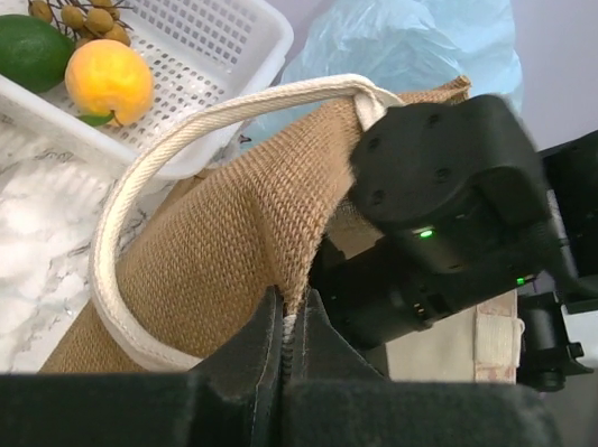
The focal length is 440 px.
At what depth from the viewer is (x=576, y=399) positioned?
21.00 inches

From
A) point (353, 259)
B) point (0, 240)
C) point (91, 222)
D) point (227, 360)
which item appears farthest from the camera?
point (91, 222)

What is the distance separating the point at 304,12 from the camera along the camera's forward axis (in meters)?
0.545

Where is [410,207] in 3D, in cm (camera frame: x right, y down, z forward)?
(4.2, -0.6, 16.5)

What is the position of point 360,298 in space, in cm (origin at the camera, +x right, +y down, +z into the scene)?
(3.5, 4.2, 24.3)

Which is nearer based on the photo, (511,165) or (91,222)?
(511,165)

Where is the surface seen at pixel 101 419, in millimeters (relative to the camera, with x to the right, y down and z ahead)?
(-14, 14, 32)

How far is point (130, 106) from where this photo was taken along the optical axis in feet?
1.400

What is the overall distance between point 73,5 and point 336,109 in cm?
39.5

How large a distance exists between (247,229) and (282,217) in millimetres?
17

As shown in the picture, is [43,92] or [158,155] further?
[43,92]

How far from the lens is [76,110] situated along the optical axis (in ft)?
1.477

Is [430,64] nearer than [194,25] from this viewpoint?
Yes

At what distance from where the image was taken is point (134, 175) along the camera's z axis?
0.579 feet

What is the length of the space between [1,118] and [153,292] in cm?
36.5

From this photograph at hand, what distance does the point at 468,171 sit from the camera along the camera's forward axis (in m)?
0.156

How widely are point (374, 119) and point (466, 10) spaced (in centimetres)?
29.1

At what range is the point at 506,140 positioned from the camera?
0.155m

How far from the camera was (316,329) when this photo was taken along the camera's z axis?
10.3cm

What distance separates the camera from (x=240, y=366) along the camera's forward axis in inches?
3.20

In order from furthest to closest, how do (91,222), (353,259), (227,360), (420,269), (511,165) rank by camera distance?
(91,222), (353,259), (420,269), (511,165), (227,360)

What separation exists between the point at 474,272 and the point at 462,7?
1.015ft

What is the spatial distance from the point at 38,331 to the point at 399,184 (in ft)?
1.075
